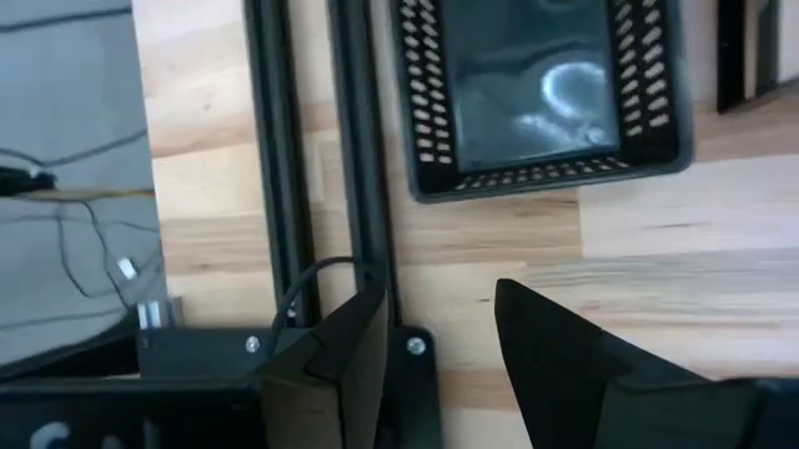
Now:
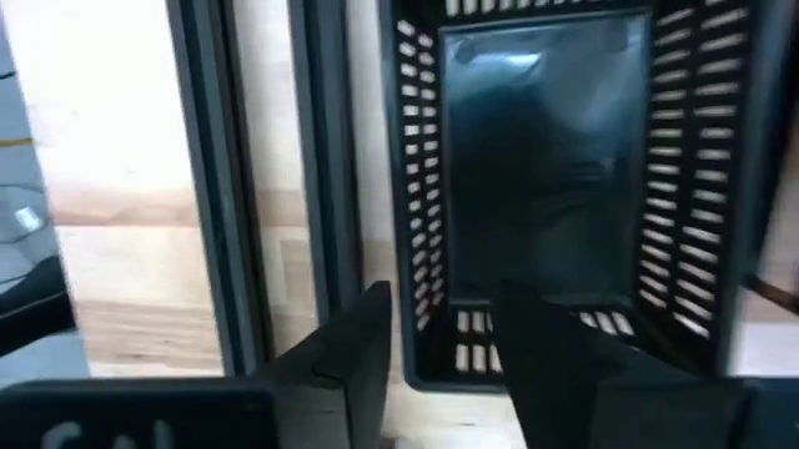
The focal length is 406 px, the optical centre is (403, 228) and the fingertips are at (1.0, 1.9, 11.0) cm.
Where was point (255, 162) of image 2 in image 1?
[299, 80]
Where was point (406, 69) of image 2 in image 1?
out of view
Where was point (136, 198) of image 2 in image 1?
[210, 126]
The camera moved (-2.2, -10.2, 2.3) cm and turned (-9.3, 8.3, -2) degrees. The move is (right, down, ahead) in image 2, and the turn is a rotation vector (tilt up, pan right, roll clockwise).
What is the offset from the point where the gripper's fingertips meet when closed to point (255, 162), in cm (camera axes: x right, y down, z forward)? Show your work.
Same point in image 1: (299, 80)
Lens distortion: small
Corrected for the turn = (299, 80) rotated by (9.3, -8.3, 2) degrees = (229, -16)
Parallax in y = -16 - 162 = -178 px
Pixels from centre = -16 - 228 = -244 px
Depth = (focal length * move down - pixels from centre * move ahead) / parallax = (406 * (-10.2) - (-244) * 2.3) / (-178) = (-4141.2 - (-561.2)) / (-178) = -3580 / (-178) = 20.1 cm
Right of the camera = (x - centre x) * depth / focal length = (255 - 403) * 20.1 / 406 = -7.3 cm
Down from the camera = (y - centre y) * depth / focal length = (162 - 228) * 20.1 / 406 = -3.3 cm
Offset = (right, down, depth) - fingertips = (-7.3, -3.3, 20.1) - (1.0, 1.9, 11.0) = (-8.3, -5.2, 9.1) cm
Would the fingertips close on that exact spot? no
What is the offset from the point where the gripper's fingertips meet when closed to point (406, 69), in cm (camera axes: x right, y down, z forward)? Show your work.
Same point in image 1: out of view, so can't triangulate
Depth by eye ≈ 14.7 cm
Right of the camera = (x - centre x) * depth / focal length = (406 - 403) * 14.7 / 406 = 0.1 cm
Down from the camera = (y - centre y) * depth / focal length = (69 - 228) * 14.7 / 406 = -5.8 cm
Offset = (right, down, depth) - fingertips = (0.1, -5.8, 14.7) - (1.0, 1.9, 11.0) = (-0.9, -7.7, 3.7) cm
Would the fingertips close on that exact spot? no
